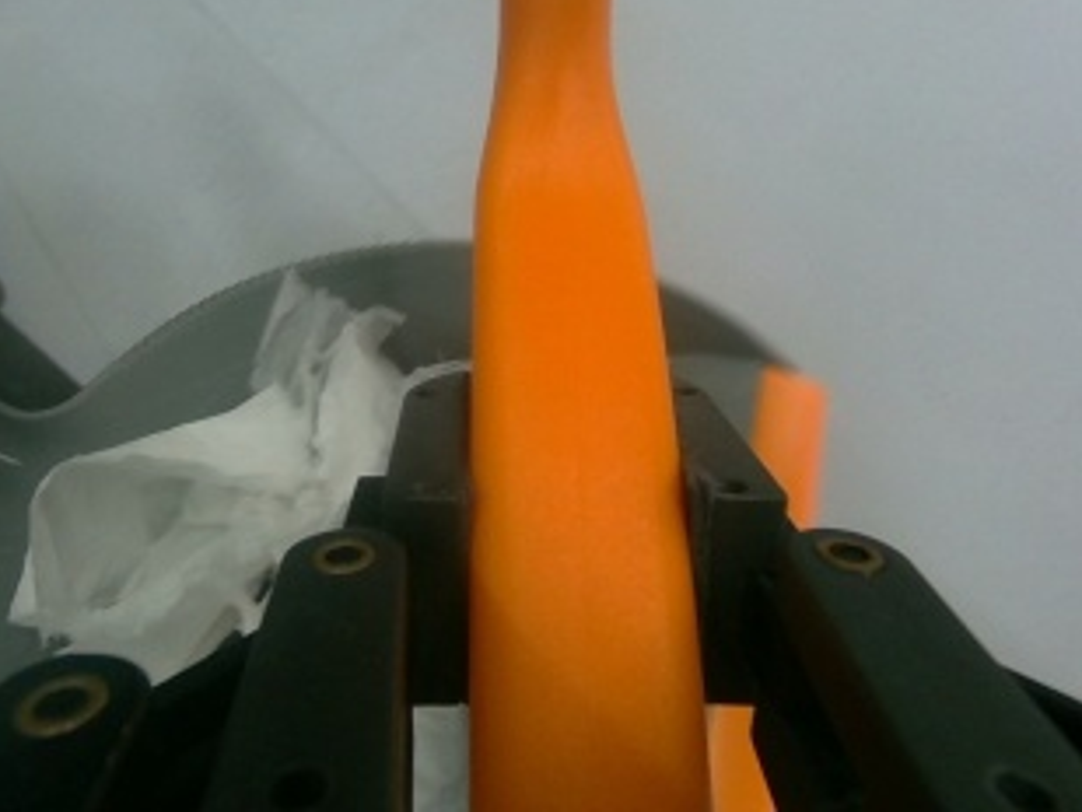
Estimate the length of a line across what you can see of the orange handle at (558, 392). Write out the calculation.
True size ≈ 2.3 cm
Edge pixels: (474, 392), (670, 392)
Apparent size = 670 - 474 = 196 px
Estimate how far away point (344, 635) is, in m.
0.061
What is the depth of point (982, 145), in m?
0.242
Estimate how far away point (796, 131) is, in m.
0.247
